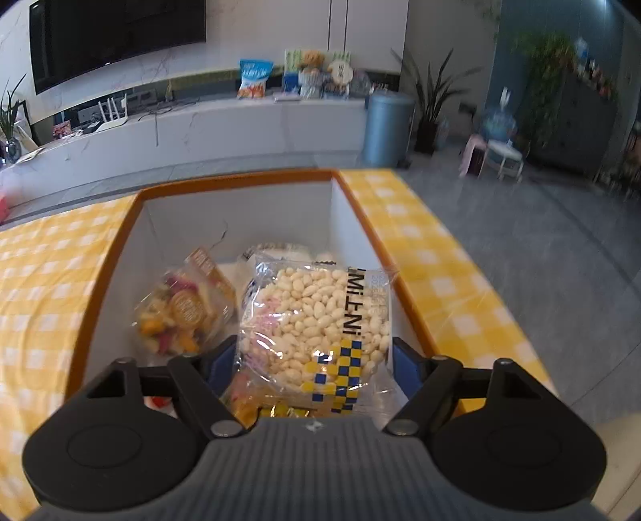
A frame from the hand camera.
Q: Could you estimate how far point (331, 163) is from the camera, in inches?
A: 59.6 inches
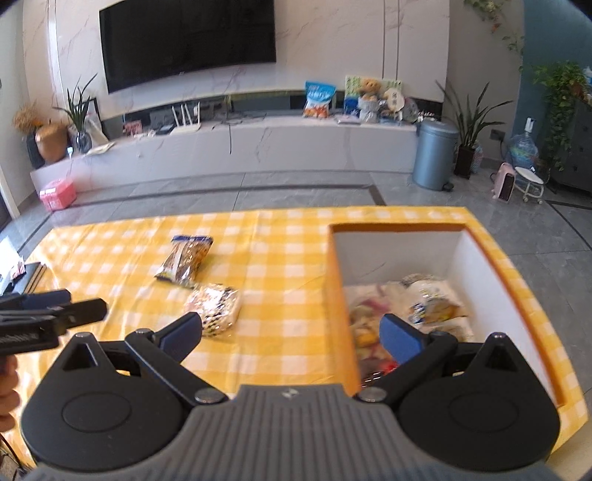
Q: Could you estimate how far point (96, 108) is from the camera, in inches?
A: 59.7 inches
